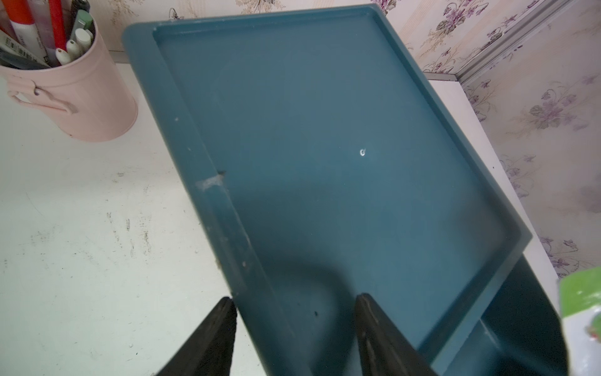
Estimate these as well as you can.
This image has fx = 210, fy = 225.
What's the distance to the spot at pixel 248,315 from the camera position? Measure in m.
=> 0.076 m
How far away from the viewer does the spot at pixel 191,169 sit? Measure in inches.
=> 3.4 in
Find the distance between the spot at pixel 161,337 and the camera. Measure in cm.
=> 24.0 cm
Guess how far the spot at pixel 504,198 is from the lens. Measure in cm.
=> 15.9 cm
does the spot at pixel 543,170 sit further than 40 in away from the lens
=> No
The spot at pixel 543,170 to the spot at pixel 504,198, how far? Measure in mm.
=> 640 mm
